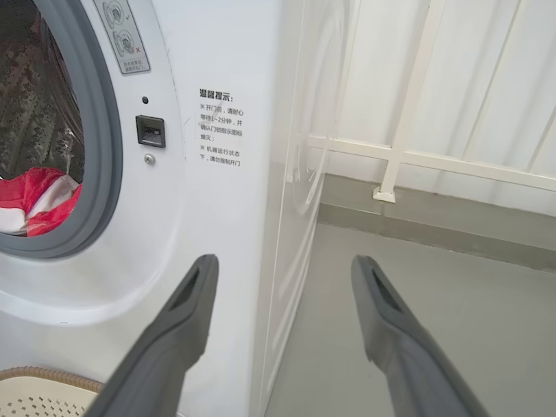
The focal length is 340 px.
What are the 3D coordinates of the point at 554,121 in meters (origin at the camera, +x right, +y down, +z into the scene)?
(0.816, -0.258, 0.994)

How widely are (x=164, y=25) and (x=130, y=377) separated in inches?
8.26

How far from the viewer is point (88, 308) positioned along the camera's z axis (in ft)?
1.232

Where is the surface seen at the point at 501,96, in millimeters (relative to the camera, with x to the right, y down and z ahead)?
(689, -345, 1054)

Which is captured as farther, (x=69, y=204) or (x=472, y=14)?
(x=472, y=14)

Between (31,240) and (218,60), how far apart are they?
0.989 feet

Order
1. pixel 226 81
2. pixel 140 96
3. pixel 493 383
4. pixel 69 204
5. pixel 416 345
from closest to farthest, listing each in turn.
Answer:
pixel 416 345, pixel 226 81, pixel 140 96, pixel 69 204, pixel 493 383

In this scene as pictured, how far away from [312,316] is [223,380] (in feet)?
1.442

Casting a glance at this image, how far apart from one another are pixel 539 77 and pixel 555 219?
0.525 metres

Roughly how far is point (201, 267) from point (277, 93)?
15.3cm

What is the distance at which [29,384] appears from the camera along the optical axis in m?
0.419

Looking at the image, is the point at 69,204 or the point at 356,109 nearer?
the point at 69,204

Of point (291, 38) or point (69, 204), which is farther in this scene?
point (69, 204)

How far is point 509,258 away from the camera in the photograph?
1.043 m

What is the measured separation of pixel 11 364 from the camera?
1.536ft

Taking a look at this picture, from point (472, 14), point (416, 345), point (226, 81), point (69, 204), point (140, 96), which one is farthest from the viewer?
point (472, 14)

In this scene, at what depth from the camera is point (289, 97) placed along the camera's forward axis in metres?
0.251

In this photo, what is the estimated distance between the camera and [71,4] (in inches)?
9.44

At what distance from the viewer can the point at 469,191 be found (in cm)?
124.6

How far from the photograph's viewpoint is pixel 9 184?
43.5 cm

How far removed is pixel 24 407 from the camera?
1.415 feet

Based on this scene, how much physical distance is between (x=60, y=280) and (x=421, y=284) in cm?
85.4

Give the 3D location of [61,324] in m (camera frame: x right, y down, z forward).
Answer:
(-0.256, 0.137, 0.379)
